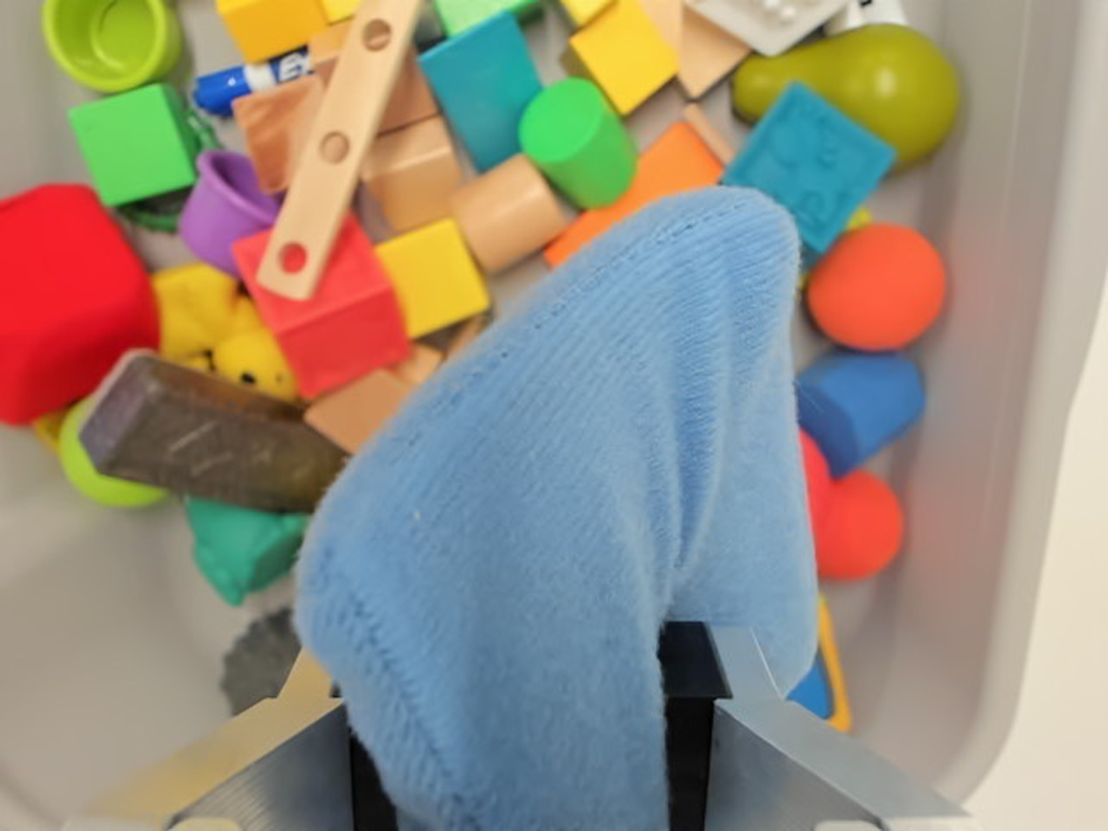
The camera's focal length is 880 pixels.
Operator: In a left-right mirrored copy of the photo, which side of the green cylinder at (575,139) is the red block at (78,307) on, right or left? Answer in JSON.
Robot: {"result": "right"}
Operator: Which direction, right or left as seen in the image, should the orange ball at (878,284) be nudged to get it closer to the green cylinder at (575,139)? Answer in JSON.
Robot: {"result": "left"}
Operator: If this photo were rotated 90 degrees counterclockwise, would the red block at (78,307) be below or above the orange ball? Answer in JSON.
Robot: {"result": "below"}
